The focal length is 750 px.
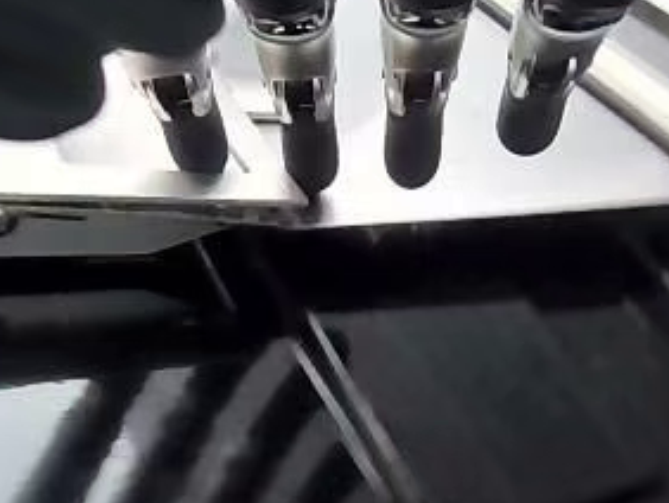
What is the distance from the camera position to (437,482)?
0.14 meters

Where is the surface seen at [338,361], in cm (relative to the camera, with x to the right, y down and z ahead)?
(0.1, 2.2, 14.4)

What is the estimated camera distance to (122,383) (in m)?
0.13

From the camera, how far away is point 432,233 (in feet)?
0.58

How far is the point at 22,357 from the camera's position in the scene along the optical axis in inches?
5.10

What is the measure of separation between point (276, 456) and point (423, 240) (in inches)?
2.62

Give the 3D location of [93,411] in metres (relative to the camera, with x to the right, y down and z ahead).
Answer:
(-0.041, 0.027, 0.126)

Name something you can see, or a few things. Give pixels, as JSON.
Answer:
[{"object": "dishwasher door", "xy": [563, 169]}]

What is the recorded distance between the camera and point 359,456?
132 millimetres

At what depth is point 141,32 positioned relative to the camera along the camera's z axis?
0.06 m

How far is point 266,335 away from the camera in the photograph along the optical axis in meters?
0.14

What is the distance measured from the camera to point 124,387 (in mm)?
131
